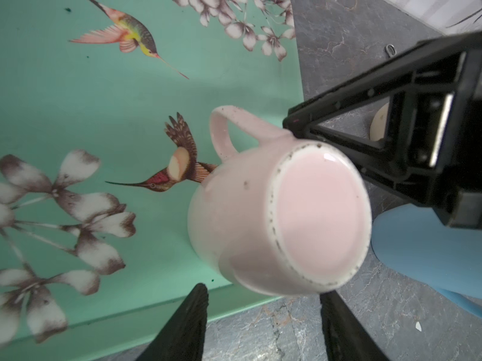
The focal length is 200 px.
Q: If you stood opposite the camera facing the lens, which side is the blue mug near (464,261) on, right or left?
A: left
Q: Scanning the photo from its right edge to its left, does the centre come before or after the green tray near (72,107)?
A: before
